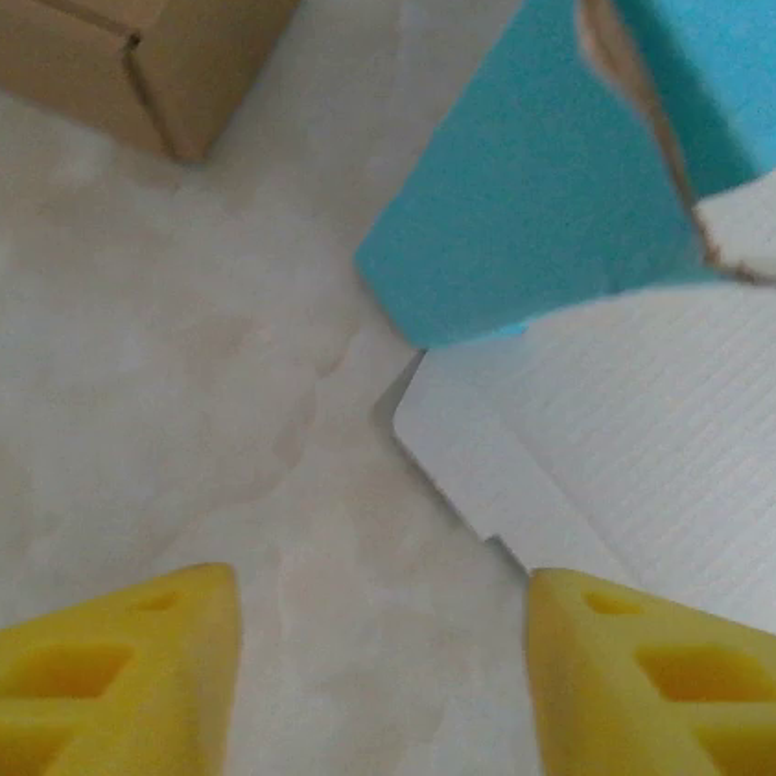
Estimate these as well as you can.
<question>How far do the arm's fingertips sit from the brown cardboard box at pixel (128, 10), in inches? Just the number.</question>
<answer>4.9</answer>
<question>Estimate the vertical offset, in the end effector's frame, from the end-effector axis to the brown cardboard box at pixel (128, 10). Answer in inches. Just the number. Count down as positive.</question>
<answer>-2.7</answer>
